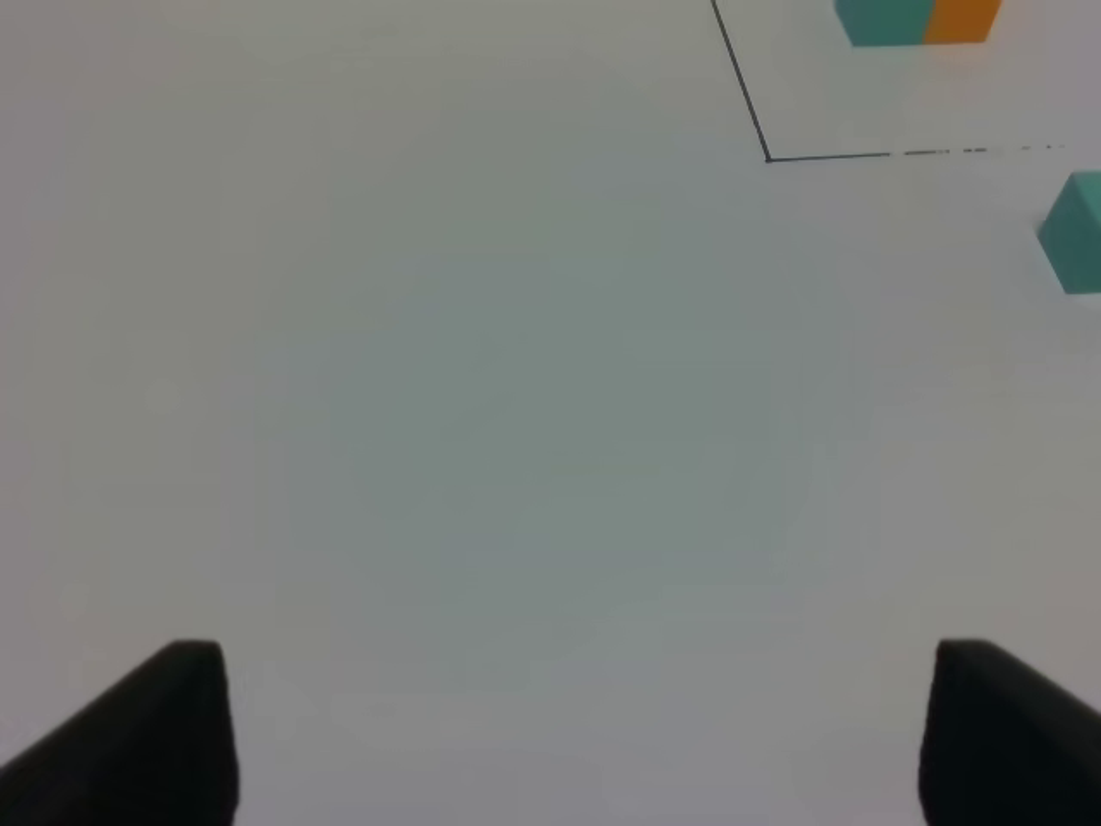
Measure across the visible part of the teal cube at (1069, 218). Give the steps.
Real size ≈ 5.3 cm
Endpoints: (1069, 178), (1069, 293)
Apparent size = 293 − 178 = 115 px
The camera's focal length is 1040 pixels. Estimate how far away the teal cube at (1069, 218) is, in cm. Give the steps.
Distance = focal length × real size ÷ apparent size = 1040 × 5.3 ÷ 115 = 47.9 cm
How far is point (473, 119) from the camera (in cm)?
55.3
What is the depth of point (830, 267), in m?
0.496
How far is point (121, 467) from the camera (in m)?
0.406
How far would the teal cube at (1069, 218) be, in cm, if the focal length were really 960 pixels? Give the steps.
Distance = focal length × real size ÷ apparent size = 960 × 5.3 ÷ 115 = 44.2 cm
